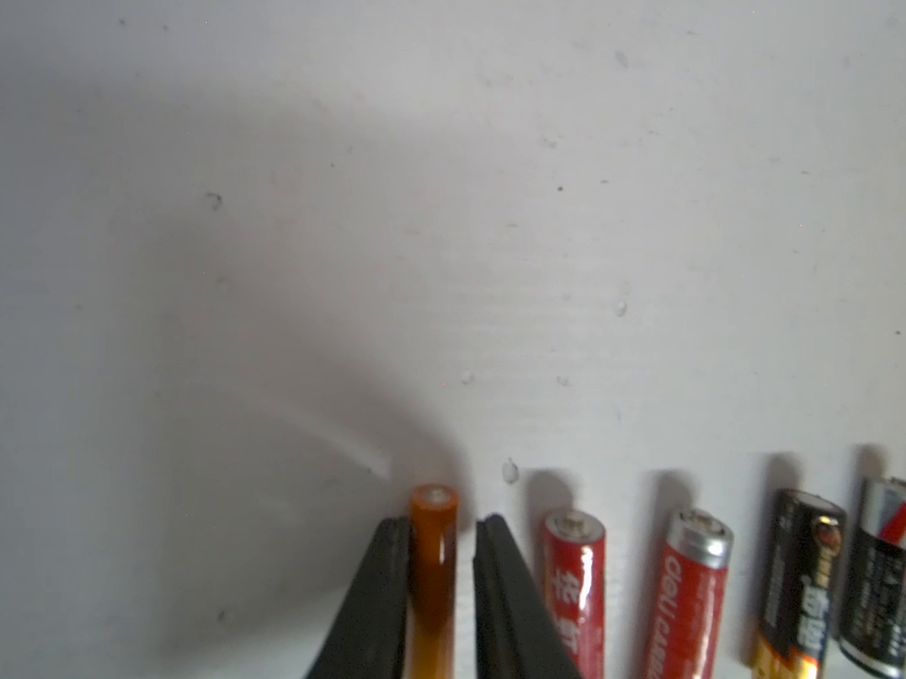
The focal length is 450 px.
### where's the orange battery @ 432,580 from the tool tip, lateral vertical and depth
Measure in centimeters. Reply in plain English.
In the tool frame, the orange battery @ 432,580 is offset from the fingertips by 0.3 cm left, 0.1 cm down and 0.9 cm back.

